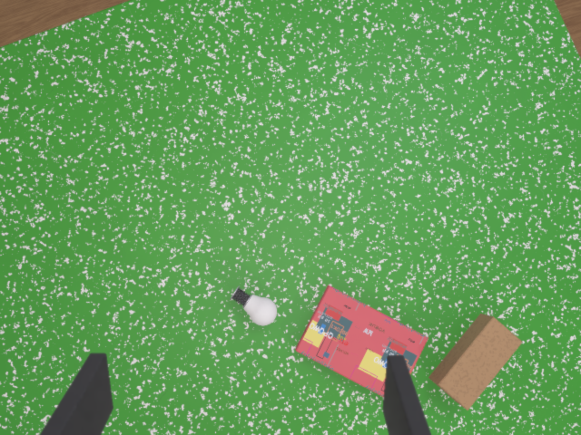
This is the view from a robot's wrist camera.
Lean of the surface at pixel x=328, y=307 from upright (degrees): 90 degrees
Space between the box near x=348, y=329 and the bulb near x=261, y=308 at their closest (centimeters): 2.8cm
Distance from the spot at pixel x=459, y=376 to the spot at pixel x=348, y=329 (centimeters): 9.6cm
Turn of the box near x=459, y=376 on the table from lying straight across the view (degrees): 49 degrees
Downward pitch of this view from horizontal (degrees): 85 degrees
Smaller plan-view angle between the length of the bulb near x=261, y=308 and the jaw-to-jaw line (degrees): 33 degrees
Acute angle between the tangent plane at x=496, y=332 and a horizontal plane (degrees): 0 degrees
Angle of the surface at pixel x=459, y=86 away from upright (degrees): 90 degrees
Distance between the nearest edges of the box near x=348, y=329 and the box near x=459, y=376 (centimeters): 1.8cm
